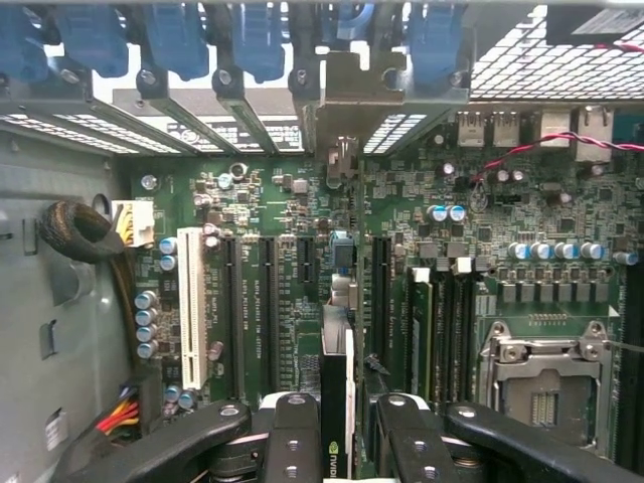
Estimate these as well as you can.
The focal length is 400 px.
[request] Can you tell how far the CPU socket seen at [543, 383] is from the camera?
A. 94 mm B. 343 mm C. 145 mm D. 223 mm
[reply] D.
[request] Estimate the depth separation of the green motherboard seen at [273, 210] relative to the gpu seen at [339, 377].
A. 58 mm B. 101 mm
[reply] B.
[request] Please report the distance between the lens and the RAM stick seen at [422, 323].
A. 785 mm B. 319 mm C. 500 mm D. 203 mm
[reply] D.
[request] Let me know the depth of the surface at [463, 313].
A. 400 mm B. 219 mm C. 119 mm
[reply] B.
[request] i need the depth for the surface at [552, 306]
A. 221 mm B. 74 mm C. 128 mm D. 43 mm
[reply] A.
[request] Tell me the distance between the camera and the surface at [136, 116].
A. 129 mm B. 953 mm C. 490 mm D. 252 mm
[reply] A.
